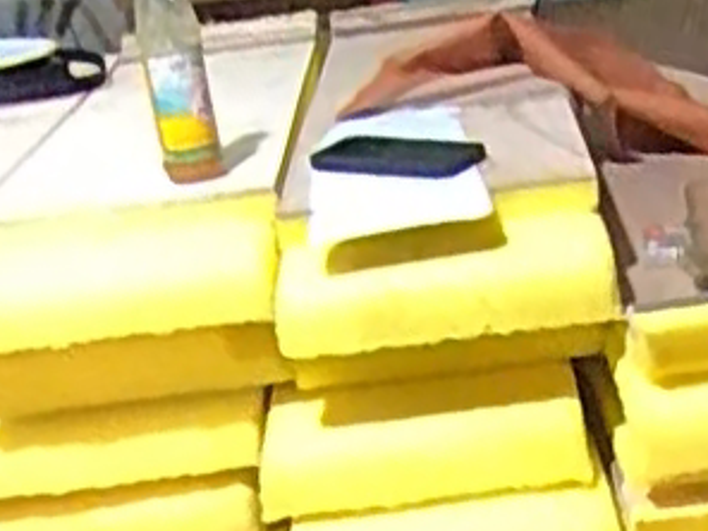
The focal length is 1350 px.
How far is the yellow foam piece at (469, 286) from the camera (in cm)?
123.6
